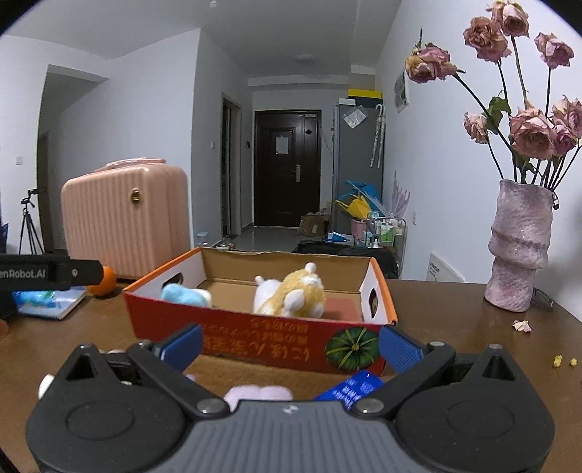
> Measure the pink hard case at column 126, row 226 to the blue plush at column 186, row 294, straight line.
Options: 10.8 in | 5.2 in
10.8 in
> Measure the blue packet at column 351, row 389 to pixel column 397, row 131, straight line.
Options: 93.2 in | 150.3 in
93.2 in
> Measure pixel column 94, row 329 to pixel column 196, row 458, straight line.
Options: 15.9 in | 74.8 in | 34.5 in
15.9 in
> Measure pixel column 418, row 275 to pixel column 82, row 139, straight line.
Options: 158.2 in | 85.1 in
158.2 in
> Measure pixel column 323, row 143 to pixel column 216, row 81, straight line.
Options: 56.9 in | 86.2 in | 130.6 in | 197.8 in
86.2 in
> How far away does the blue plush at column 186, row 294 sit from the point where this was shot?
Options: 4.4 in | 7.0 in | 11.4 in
11.4 in
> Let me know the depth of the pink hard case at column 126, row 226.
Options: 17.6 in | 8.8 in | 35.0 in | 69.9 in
17.6 in
